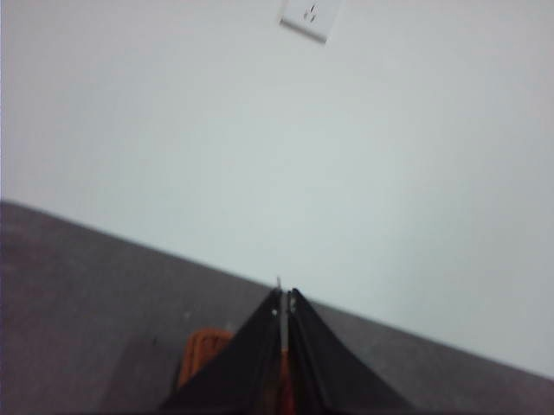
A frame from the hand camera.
Report the depth value at the basket at pixel <201, 354>.
Maybe 41.1 cm.
Depth reading at the spot at <261, 116>?
Maybe 72.0 cm.
What is the Euclidean distance between the basket at pixel <201, 354> and the spot at <261, 116>?
44.7 cm or so.
Tell me how far into the scene the spot at <479, 322> sits, measured from the camera.
The camera is 86.7 cm from the spot at <479, 322>.
